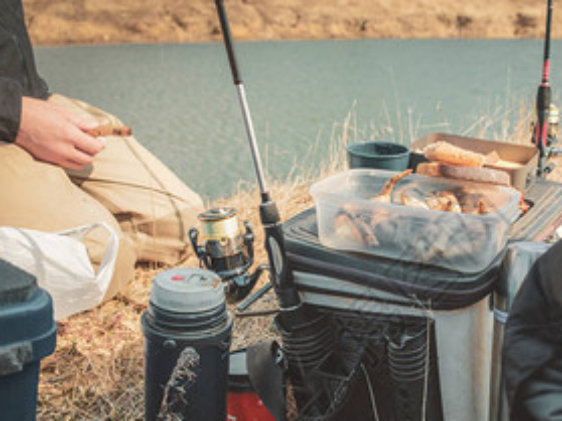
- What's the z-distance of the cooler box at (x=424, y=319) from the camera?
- The camera is 882 mm from the cooler box at (x=424, y=319).
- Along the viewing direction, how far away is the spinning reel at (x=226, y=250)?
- Roughly 1026 mm.
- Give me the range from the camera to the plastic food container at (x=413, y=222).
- Looks like 871 mm.
